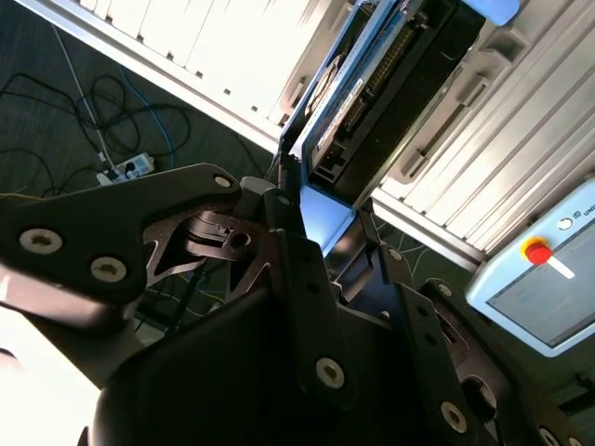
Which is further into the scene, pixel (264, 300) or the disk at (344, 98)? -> disk at (344, 98)
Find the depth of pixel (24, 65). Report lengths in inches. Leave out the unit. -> 49.8
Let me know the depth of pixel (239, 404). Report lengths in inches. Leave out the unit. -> 2.4
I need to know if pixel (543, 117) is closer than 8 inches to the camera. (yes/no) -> no
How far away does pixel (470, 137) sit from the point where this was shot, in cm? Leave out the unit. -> 47.6
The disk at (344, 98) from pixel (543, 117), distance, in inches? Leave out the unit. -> 17.6
